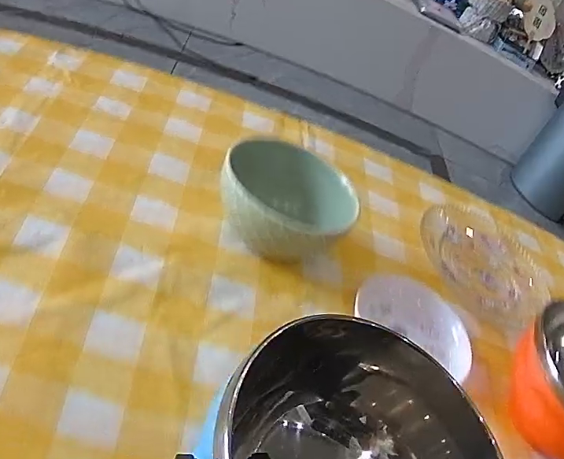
From the lens, the steel bowl at (364, 424) is about 19.0 centimetres away.
Seen from the camera, the point at (331, 296) lies at a depth of 40.3 centimetres.
In this image, the depth of the point at (176, 1) is roughly 157.4 centimetres.
Measured from the camera, the point at (399, 321) is 40.9 centimetres away.
